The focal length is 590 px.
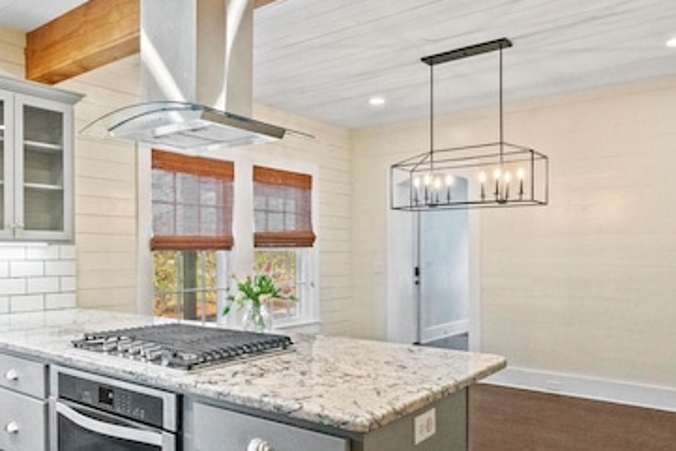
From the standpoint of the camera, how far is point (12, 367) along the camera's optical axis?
97.7 inches

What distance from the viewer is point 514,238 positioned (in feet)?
18.6

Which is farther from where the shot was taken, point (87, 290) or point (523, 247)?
point (523, 247)

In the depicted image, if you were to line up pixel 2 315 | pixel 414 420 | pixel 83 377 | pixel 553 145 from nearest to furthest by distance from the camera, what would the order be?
pixel 414 420
pixel 83 377
pixel 2 315
pixel 553 145

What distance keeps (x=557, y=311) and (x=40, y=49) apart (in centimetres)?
457

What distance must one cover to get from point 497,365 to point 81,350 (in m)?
1.57

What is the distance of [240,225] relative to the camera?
524 centimetres

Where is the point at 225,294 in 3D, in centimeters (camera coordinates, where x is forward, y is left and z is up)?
(513, 99, -62)

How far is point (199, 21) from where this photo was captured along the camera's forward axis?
239 cm

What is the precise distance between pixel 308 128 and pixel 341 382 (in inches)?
185

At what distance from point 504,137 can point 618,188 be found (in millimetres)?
1139

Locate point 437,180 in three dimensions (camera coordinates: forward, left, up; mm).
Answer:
(4742, -773, 341)

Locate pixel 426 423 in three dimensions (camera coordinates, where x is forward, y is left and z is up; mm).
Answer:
(1666, -250, -569)

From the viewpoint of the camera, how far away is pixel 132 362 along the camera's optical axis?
79.3 inches

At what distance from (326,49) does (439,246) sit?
4.49 m

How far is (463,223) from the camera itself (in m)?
8.98

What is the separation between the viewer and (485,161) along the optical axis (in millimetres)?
5865

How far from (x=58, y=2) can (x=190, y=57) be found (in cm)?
154

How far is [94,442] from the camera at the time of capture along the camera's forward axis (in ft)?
6.80

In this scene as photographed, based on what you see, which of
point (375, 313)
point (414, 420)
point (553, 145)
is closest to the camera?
point (414, 420)

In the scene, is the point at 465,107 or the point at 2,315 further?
the point at 465,107

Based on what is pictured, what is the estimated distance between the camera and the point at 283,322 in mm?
5812

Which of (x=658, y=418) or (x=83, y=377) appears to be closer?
(x=83, y=377)
